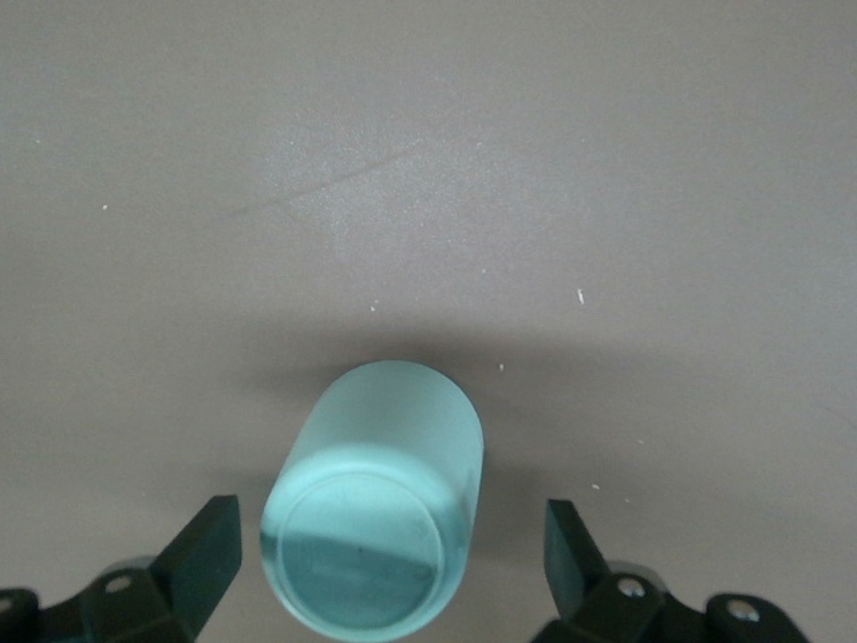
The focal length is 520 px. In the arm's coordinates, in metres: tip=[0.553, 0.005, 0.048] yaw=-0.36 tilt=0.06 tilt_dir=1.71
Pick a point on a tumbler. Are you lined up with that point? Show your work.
Tumbler: pixel (374, 503)
Where the gripper would land: (397, 512)
Gap right in the picture ≈ -0.003 m
Gap up in the picture ≈ 0.016 m
Picture right, in the arm's axes = (cos(yaw), sin(yaw)) = (cos(-0.36), sin(-0.36)) = (0.936, -0.352)
Picture up, in the arm's axes = (-sin(yaw), cos(yaw)) = (0.352, 0.936)
Move = gap right × picture right + gap up × picture up = -0.003 × (0.936, -0.352) + 0.016 × (0.352, 0.936) = (0.003, 0.016) m
New position = tip + move = (0.553, 0.005) + (0.003, 0.016) = (0.556, 0.021) m
Distance to move = √(0.003² + 0.016²) = 0.016 m
Lined up (within 0.02 m)? 0.016 < 0.02, so yes
